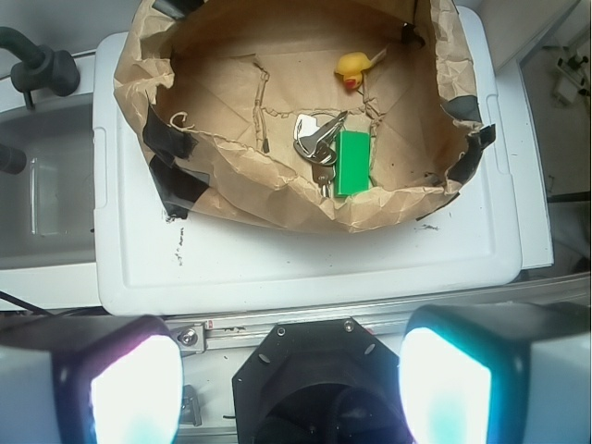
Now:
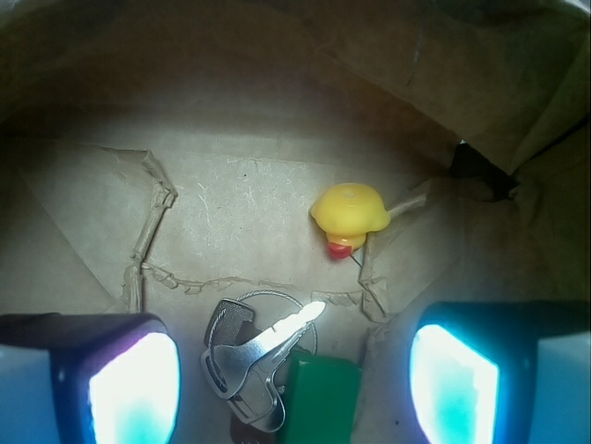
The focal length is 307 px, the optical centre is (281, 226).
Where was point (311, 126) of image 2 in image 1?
[328, 31]
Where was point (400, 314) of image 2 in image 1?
[386, 114]
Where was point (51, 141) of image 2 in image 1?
[203, 60]
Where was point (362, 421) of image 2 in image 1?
[374, 164]
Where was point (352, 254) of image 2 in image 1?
[358, 89]
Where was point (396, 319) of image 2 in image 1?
[384, 116]
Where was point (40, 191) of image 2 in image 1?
[203, 83]
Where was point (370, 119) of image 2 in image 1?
[356, 23]
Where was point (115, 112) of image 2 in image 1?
[233, 40]
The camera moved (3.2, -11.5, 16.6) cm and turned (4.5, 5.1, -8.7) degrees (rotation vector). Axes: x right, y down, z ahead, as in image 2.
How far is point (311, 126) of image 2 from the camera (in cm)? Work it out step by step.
In image 1: (328, 31)
Lens distortion: too large to triangulate
Depth by eye ≈ 15.0 cm
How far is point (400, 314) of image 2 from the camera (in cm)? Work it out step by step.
In image 1: (386, 114)
Lens distortion: small
With the camera's turn undone = (386, 114) rotated by (-4.5, -5.1, 8.7) degrees = (367, 157)
Disparity in y = 157 − 314 = -157 px
Pixels from centre = 157 − 226 = -69 px
Depth = (focal length × move down − pixels from centre × move ahead) / disparity = (307 × (-11.5) − (-69) × 16.6) / (-157) = (-3530.5 − (-1145.4)) / (-157) = -2385.1 / (-157) = 15.2 cm
